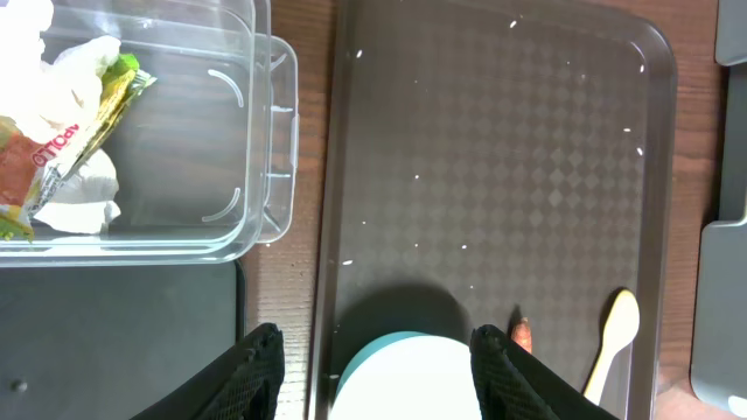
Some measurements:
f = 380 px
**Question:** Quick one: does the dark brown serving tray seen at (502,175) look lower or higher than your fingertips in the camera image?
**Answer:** Higher.

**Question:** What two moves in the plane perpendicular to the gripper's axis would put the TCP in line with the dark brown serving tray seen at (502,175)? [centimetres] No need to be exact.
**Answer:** Right: 10 centimetres, down: 4 centimetres.

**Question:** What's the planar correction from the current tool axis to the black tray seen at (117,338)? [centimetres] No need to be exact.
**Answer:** Left: 17 centimetres, down: 11 centimetres.

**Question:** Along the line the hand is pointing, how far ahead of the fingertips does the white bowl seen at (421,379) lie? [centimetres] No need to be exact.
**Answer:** Approximately 10 centimetres.

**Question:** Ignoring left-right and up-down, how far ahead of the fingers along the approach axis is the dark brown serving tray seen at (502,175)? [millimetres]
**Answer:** Approximately 218 millimetres.

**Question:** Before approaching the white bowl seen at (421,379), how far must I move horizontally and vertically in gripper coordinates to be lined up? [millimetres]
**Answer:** Right: 30 millimetres, down: 136 millimetres.

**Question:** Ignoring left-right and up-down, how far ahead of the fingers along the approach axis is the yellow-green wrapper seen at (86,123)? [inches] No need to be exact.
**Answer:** Approximately 5 inches.

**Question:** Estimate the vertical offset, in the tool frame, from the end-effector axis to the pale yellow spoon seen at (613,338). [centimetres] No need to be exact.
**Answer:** Down: 17 centimetres.

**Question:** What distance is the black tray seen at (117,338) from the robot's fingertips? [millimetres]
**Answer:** Approximately 228 millimetres.

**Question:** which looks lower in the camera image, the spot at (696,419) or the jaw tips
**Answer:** The spot at (696,419).

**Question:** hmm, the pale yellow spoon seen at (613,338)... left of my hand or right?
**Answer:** Right.

